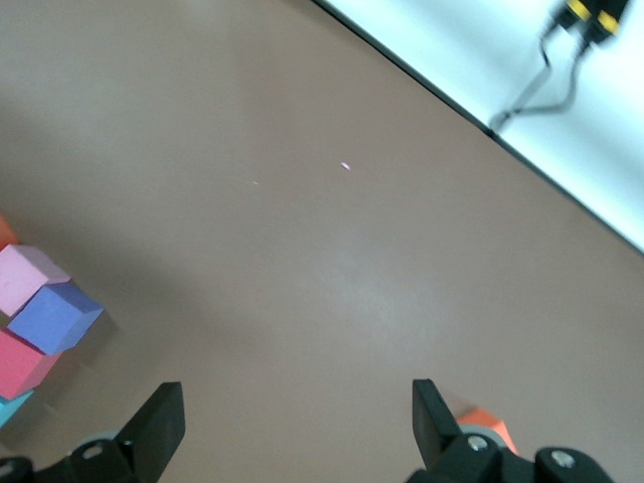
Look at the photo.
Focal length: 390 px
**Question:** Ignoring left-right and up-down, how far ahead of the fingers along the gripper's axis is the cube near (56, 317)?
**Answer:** 296 mm.

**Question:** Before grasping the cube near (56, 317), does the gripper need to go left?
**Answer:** Yep

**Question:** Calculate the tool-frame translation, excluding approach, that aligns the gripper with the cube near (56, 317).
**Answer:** Left 307 mm, down 64 mm.

